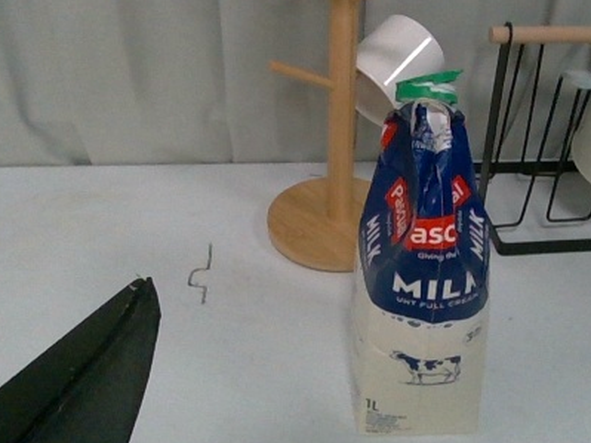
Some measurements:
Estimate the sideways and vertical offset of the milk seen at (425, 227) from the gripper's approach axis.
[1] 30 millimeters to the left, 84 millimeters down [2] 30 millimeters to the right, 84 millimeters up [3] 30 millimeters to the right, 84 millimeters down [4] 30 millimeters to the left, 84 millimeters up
3

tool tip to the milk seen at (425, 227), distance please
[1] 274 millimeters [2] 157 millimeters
2

